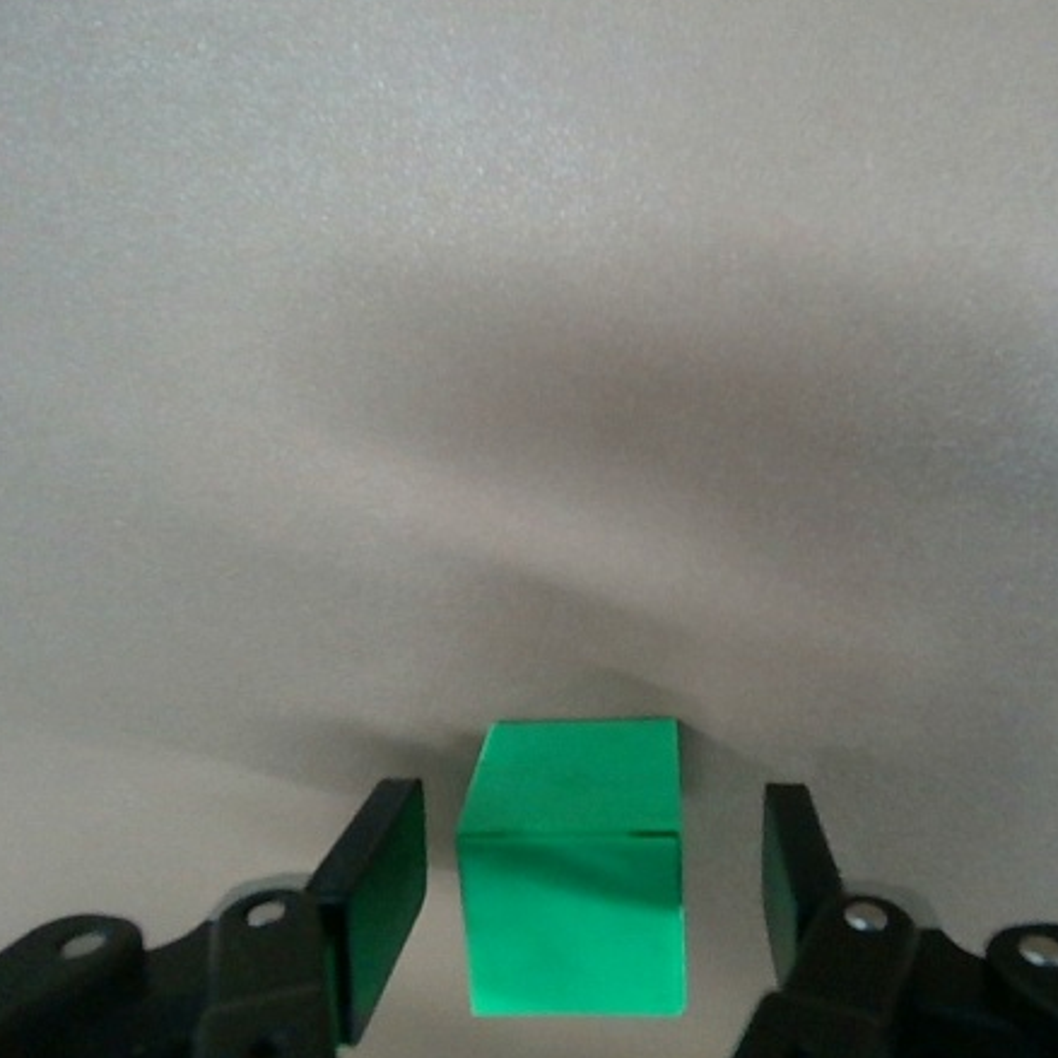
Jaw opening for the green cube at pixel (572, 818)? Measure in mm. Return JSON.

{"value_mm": 32}

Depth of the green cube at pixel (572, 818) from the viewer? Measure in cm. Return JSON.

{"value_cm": 13.7}

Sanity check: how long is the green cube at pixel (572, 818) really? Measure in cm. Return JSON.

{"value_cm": 4.6}

